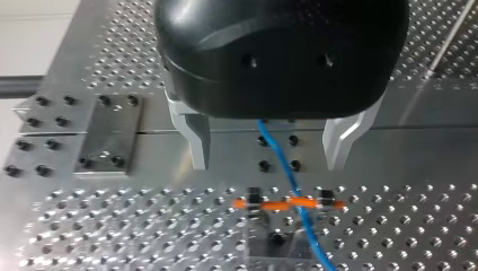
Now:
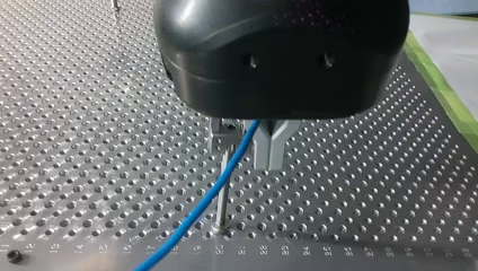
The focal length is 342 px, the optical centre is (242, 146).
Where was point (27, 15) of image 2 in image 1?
out of view
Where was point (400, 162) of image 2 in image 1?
out of view
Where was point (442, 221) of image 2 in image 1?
out of view
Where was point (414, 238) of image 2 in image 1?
out of view
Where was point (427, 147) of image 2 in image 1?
out of view
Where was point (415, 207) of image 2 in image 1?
out of view
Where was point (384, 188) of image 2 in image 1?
out of view
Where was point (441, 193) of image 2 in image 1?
out of view
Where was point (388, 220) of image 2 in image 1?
out of view
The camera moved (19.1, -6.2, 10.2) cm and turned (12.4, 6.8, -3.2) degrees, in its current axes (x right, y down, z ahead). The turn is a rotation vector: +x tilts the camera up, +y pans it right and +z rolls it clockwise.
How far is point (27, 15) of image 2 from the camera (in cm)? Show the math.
In image 1: out of view, so can't triangulate
Estimated depth ≈ 59.9 cm
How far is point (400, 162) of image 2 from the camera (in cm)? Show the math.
In image 1: out of view, so can't triangulate
Estimated depth ≈ 41.7 cm
